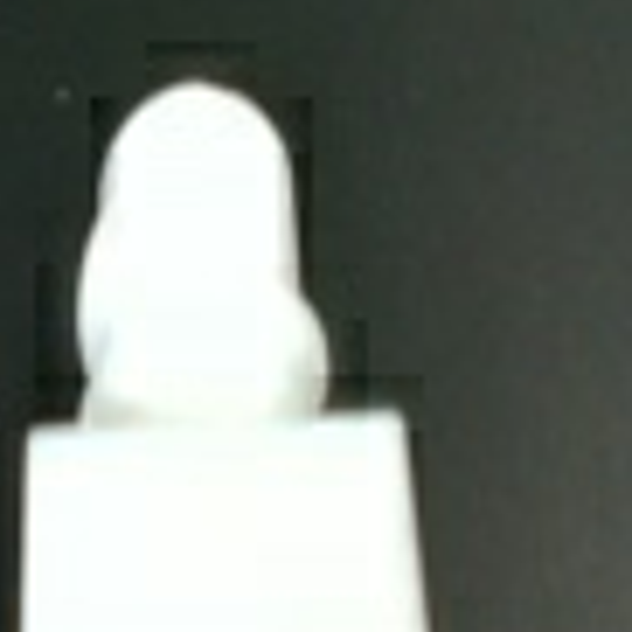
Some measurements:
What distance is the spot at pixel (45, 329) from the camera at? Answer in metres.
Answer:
0.128 m
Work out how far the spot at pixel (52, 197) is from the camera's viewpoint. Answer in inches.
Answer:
5.3 in
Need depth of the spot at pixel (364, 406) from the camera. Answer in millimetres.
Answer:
129 mm
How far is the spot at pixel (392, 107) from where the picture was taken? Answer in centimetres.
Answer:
14.6 cm
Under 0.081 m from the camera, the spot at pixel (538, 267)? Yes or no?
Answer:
no
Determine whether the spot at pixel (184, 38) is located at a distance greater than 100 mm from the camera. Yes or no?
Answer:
yes
